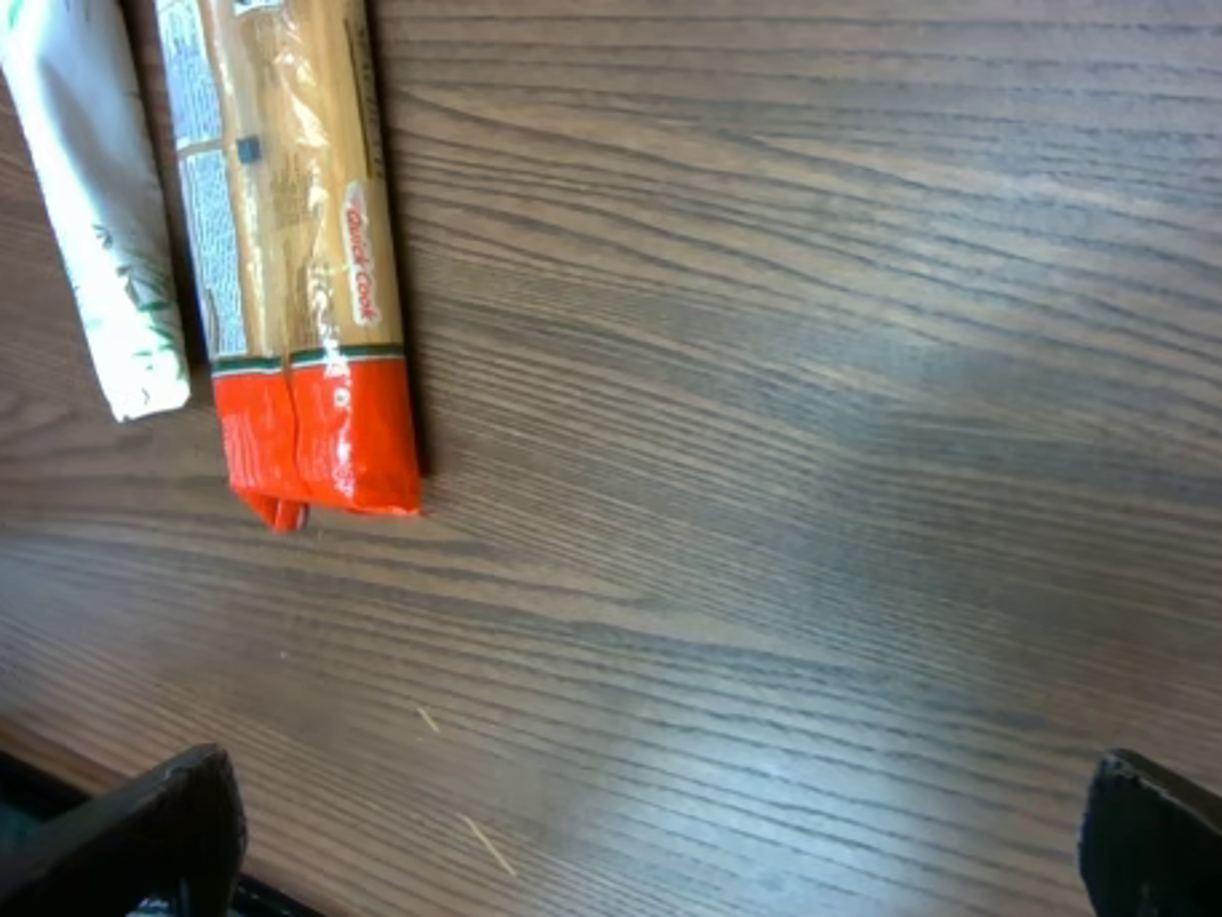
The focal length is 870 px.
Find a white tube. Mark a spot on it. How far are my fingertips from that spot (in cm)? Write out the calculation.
Where the fingertips would meet: at (655, 796), depth ≈ 9.5 cm
White tube: at (62, 49), depth ≈ 32.5 cm
Forward = object depth - fingertip depth = 32.5 - 9.5 = 23.0 cm
Right of the fingertips ≈ -22.5 cm
Down from the fingertips ≈ -19.7 cm
Straight-line distance = sqrt(forward^2 + right^2 + down^2) = sqrt(23.0^2 + (-22.5)^2 + (-19.7)^2) = 37.7 cm
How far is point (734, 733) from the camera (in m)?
0.318
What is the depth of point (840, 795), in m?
0.308
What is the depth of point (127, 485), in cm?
40.6
